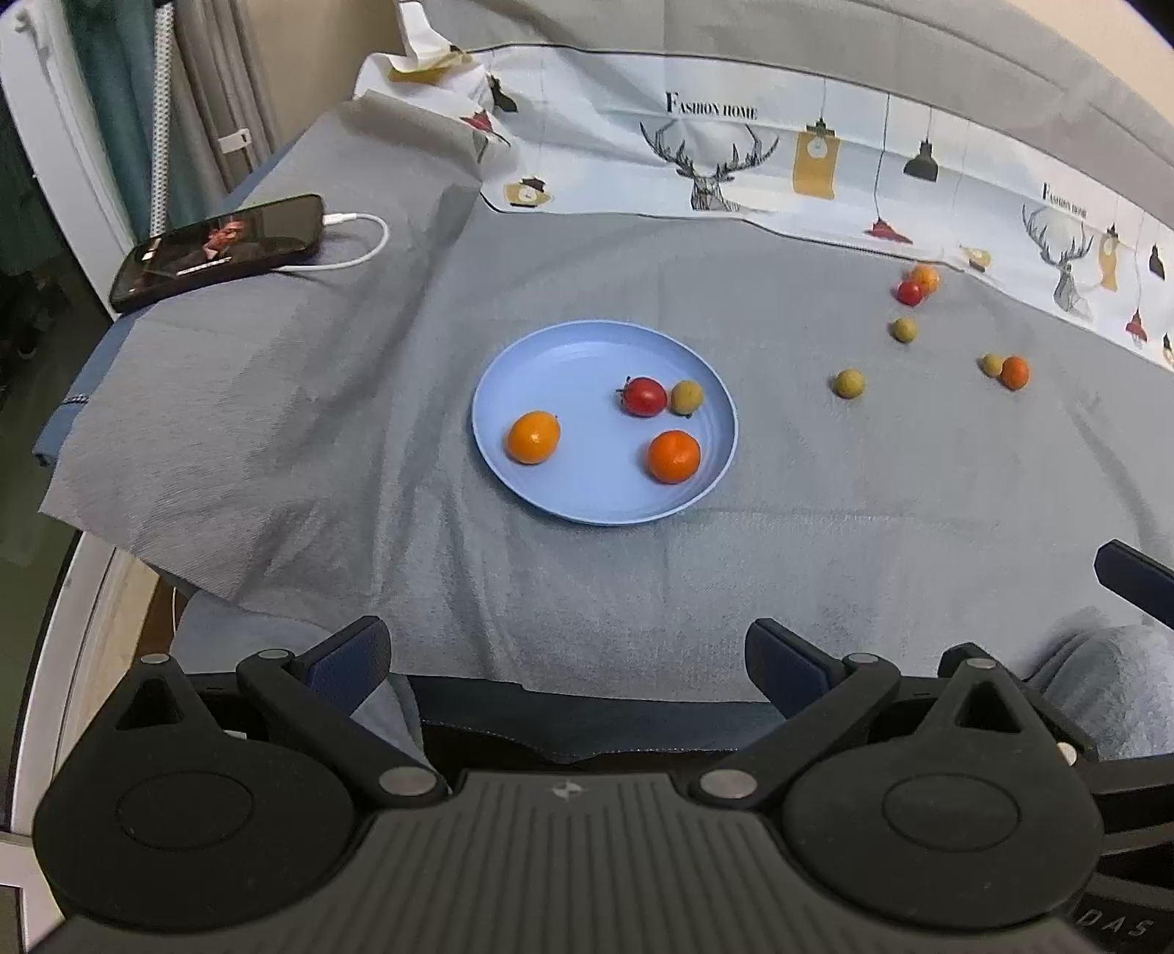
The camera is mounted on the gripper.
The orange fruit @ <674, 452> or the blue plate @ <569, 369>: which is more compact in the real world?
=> the orange fruit
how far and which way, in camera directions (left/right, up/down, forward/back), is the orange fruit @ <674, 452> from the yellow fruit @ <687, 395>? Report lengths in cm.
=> left 1.8 centimetres, down 4.6 centimetres, back 3.8 centimetres
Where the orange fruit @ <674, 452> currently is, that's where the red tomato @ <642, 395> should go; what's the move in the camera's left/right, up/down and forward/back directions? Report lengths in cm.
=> right 1.7 centimetres, down 4.4 centimetres, back 3.2 centimetres
